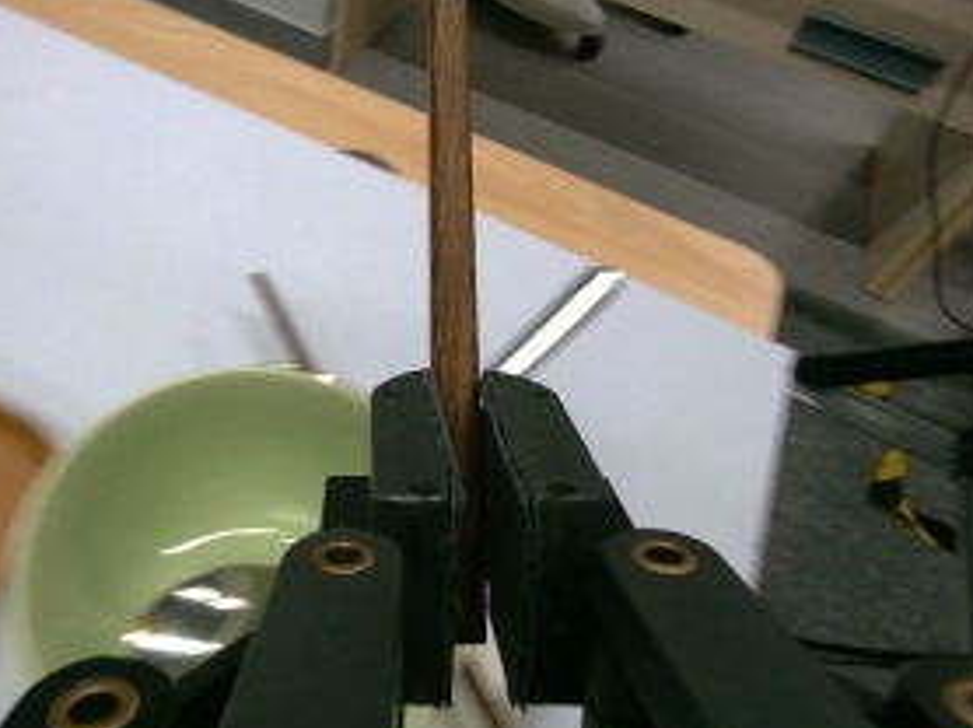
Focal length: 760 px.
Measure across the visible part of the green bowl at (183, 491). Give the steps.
Actual span ≈ 11.0 cm
Edges: (1, 602), (356, 392)
Span in the image = √((356 - 1)² + (602 - 392)²) = 412 px
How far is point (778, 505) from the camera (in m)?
1.089
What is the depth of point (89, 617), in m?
0.213
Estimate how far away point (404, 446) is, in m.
0.086
